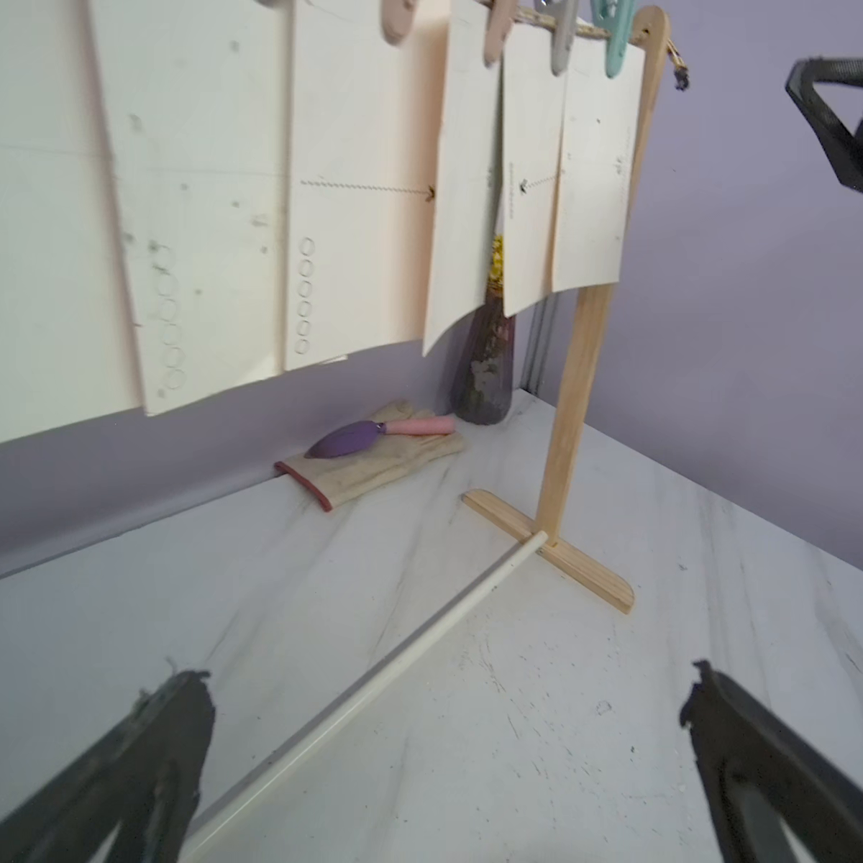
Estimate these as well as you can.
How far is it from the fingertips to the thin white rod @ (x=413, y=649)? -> Close to 34.6 cm.
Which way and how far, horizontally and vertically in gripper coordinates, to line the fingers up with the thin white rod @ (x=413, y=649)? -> Go 3.8 cm to the left and 25.9 cm down.
